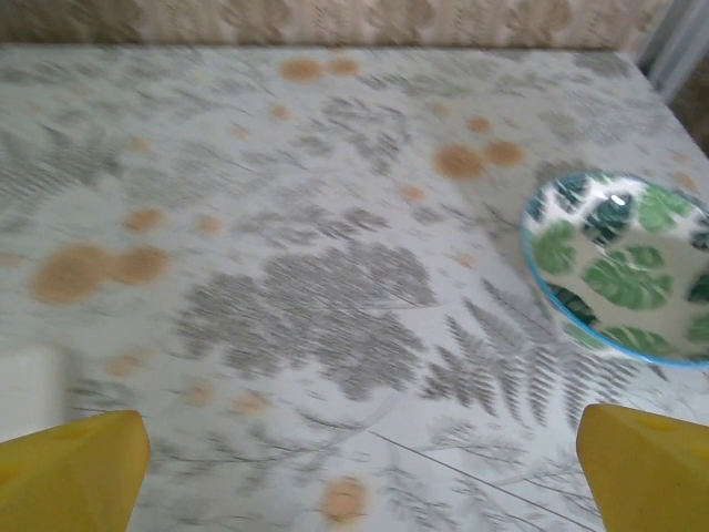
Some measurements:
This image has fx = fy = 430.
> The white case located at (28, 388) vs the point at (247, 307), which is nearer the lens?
white case located at (28, 388)
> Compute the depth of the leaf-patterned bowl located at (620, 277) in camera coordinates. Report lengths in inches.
10.4
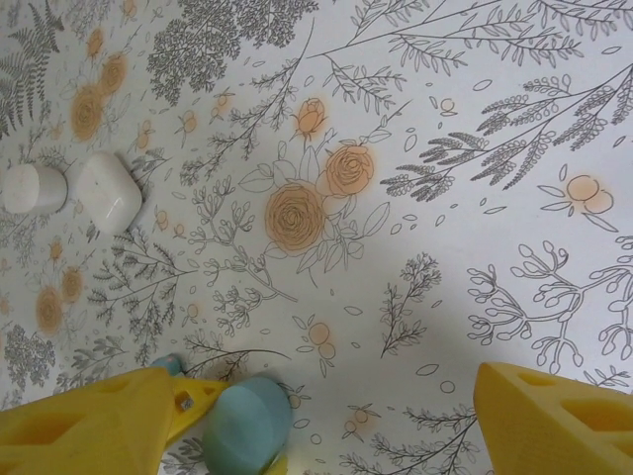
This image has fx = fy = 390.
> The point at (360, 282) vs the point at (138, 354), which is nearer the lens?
point at (360, 282)
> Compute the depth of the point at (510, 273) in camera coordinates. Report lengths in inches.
6.5
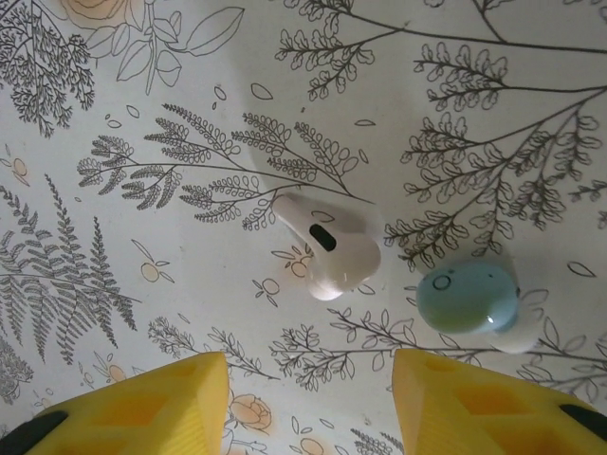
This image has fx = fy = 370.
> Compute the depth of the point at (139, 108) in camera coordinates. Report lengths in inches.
4.6
